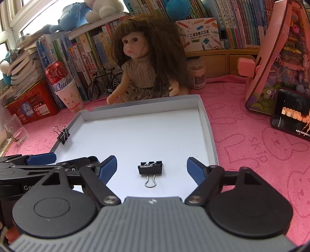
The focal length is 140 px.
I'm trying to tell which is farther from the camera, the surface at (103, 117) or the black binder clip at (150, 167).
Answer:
surface at (103, 117)
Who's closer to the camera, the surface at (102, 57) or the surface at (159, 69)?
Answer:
surface at (159, 69)
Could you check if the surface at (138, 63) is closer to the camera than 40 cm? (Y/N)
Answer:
Y.
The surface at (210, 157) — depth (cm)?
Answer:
18.9
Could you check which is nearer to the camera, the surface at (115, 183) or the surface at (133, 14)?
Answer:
surface at (115, 183)
